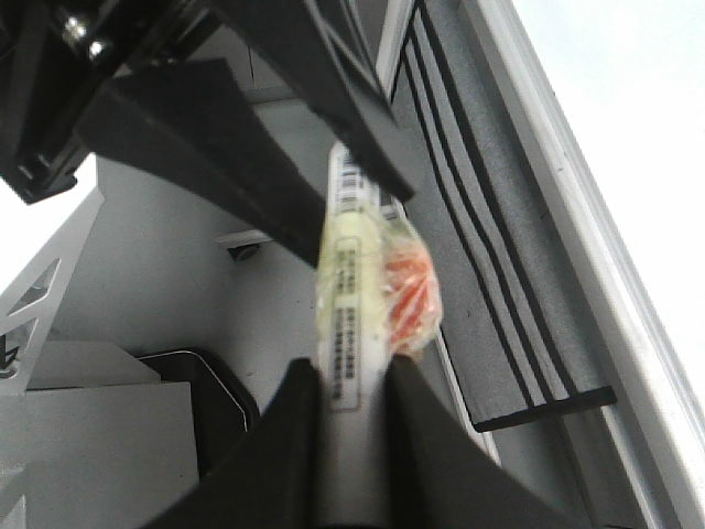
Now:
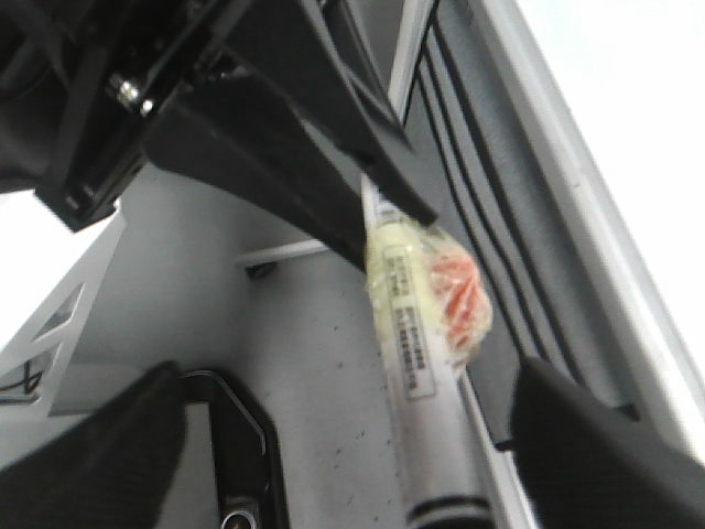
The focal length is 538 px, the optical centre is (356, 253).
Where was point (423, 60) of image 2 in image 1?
[409, 42]
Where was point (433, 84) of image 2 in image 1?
[419, 66]
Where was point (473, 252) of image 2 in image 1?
[456, 236]
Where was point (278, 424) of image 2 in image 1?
[260, 404]
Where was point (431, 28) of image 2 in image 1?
[418, 9]
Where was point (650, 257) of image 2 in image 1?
[629, 241]
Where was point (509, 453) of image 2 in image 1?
[486, 433]
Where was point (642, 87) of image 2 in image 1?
[627, 72]
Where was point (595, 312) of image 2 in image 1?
[574, 296]
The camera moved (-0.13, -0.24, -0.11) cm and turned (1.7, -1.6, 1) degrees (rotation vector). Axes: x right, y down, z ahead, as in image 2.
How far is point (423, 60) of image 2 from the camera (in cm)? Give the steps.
In image 1: (409, 42)
Lens distortion: small
Without the rotation = (409, 42) rotated by (-1.7, 1.6, -1) degrees = (420, 59)
Parallax in x = 420 - 423 = -3 px, too small to triangulate
Depth ≈ 57.8 cm
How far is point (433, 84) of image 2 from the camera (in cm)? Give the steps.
In image 1: (419, 66)
Lens distortion: small
Without the rotation = (419, 66) rotated by (-1.7, 1.6, -1) degrees = (430, 82)
Parallax in x = 430 - 433 = -3 px, too small to triangulate
Depth ≈ 55.9 cm
